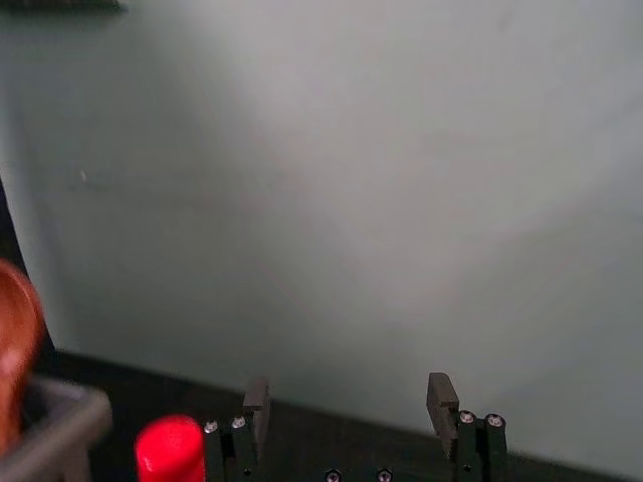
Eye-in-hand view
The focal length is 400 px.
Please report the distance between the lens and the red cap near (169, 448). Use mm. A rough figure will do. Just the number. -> 180
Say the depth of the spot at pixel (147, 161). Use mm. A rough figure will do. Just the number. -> 736
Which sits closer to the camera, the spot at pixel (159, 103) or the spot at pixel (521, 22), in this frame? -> spot at pixel (521, 22)
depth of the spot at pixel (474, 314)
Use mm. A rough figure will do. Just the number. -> 662
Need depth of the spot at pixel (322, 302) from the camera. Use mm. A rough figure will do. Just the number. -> 732
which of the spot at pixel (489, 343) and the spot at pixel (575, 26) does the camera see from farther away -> spot at pixel (489, 343)
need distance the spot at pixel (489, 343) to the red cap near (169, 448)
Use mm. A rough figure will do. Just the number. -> 614
